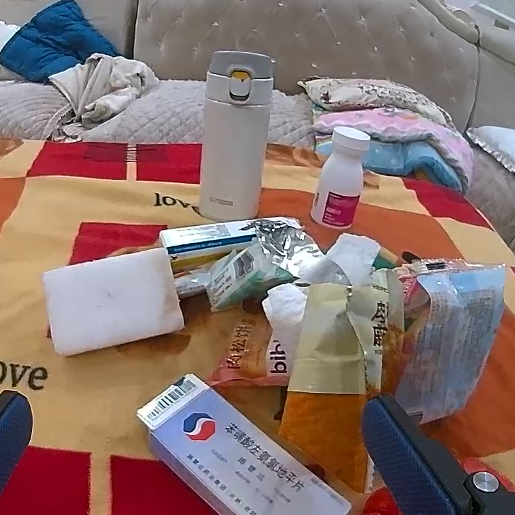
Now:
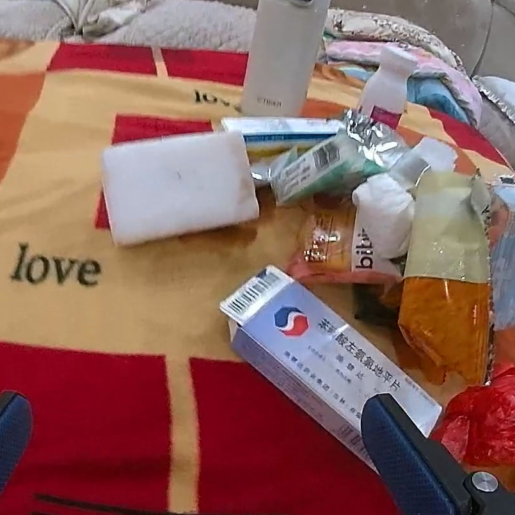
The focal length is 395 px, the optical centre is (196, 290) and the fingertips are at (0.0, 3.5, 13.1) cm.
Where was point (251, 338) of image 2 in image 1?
[160, 441]
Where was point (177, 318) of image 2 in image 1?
[106, 420]
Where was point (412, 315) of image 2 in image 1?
[289, 428]
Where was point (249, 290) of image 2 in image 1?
[165, 397]
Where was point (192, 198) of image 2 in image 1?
[121, 313]
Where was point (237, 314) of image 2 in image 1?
[150, 420]
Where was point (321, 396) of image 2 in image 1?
[218, 496]
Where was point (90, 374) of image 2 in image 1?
[29, 465]
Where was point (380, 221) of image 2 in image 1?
[282, 331]
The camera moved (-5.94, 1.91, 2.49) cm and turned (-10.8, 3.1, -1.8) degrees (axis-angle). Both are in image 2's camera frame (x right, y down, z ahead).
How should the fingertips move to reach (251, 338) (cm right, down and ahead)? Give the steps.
In image 1: (160, 441)
Lens distortion: small
Without the rotation = (160, 441) rotated by (10.8, -3.1, 1.8) degrees = (137, 360)
Disparity in x = 137 − 251 = -114 px
Pixels from centre = 137 − 196 = -59 px
Depth = (focal length × move right − pixels from centre × move ahead) ÷ disparity = (395 × (-5.94) − (-59) × 2.49) ÷ (-114) = (-2346.3 − (-146.91)) ÷ (-114) = -2199.39 ÷ (-114) = 19.3 cm
Right of the camera = (x − centre x) × depth ÷ focal length = (251 − 196) × 19.3 ÷ 395 = 2.7 cm
Down from the camera = (y − centre y) × depth ÷ focal length = (338 − 290) × 19.3 ÷ 395 = 2.3 cm
From the fingertips = (right, down, depth) − fingertips = (2.7, 2.3, 19.3) − (0.0, 3.5, 13.1) = (2.7, -1.2, 6.2) cm
Between the fingers? no
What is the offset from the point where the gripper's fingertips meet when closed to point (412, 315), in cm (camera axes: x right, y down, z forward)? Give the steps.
In image 1: (289, 428)
Lens distortion: too large to triangulate
Estimated depth ≈ 14.7 cm
Right of the camera ≈ 9.0 cm
Down from the camera ≈ 1.1 cm
From the fingertips = (right, down, depth) − fingertips = (9.0, 1.1, 14.7) − (0.0, 3.5, 13.1) = (9.0, -2.4, 1.6) cm
Between the fingers? no
